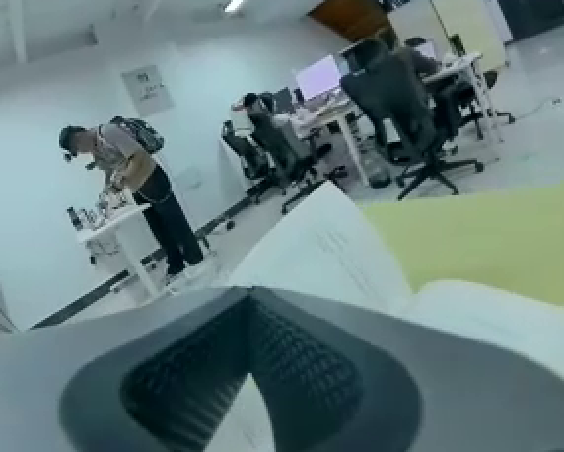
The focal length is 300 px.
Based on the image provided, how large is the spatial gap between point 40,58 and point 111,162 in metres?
1.928

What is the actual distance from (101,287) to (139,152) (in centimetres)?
177.2

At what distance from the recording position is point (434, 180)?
2.198 meters

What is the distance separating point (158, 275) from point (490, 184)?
3054 mm

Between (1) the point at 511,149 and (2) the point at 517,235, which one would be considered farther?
(1) the point at 511,149

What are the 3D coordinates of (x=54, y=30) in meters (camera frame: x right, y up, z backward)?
(-2.621, 2.099, -2.314)

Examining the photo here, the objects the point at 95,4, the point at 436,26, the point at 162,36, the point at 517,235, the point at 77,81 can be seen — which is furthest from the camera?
the point at 436,26

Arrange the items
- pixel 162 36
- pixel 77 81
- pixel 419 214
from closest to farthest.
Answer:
pixel 419 214 → pixel 77 81 → pixel 162 36

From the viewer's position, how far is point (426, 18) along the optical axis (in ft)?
14.436

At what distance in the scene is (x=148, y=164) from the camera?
2245mm

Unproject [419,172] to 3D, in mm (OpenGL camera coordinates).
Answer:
(1063, 372, -2202)

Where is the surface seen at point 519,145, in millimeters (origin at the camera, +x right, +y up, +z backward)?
(1859, 513, -1961)

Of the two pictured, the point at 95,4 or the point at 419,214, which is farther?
the point at 95,4

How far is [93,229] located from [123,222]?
0.327m

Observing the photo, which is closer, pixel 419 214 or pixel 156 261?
pixel 419 214

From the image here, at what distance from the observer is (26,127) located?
238.4cm

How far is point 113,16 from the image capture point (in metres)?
2.710

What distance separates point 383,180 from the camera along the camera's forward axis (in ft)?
8.511

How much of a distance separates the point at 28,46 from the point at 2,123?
98.0cm

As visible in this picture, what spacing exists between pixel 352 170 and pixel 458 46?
167.6 cm

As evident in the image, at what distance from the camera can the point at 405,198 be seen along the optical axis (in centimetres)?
218.0

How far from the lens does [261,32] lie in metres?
4.235

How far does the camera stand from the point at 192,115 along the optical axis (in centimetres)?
352.4
